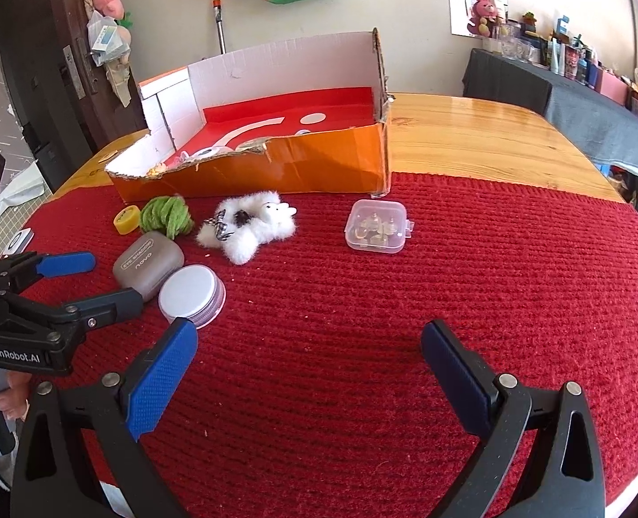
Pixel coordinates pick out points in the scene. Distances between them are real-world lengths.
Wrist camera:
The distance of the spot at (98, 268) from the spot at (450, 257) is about 0.27 m.
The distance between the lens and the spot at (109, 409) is 0.05 m.
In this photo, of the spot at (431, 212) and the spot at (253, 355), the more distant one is the spot at (431, 212).
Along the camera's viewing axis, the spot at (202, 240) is 0.17 m out.
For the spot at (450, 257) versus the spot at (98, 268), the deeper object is the spot at (98, 268).
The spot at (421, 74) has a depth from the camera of 0.99 m.
